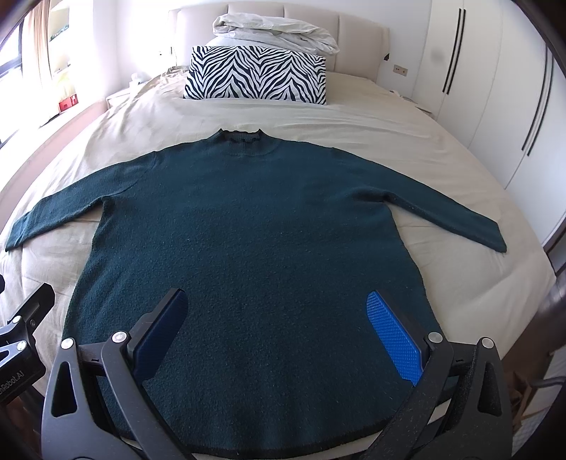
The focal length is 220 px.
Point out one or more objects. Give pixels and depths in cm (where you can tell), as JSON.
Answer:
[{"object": "dark green long-sleeved sweater", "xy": [255, 226], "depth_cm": 30.3}, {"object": "zebra-print pillow", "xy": [256, 76], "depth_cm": 72.6}, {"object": "rumpled white duvet", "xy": [276, 32]}]

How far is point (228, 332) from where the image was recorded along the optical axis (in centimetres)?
20.5

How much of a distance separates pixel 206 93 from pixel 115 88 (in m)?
1.629

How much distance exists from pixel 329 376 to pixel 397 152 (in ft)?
1.877

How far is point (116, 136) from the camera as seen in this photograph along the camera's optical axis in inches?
19.62

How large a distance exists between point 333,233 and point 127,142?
0.569 meters

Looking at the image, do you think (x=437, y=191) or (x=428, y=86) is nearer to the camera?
(x=437, y=191)

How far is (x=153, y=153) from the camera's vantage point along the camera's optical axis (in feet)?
1.375

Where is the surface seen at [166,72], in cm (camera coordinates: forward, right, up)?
(125.0, -86.6, 122.1)

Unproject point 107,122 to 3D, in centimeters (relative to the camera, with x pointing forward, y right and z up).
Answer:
(58.0, -64.5, 39.8)

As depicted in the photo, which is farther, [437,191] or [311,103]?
[311,103]

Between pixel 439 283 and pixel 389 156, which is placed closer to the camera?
pixel 439 283

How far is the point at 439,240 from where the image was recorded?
0.313 meters

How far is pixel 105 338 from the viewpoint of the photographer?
17.1 centimetres

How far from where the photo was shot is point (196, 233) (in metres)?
0.287

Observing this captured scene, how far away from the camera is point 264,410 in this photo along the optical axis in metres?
0.152

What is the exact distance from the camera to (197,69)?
70.4 centimetres

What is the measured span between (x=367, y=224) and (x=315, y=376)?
0.745ft
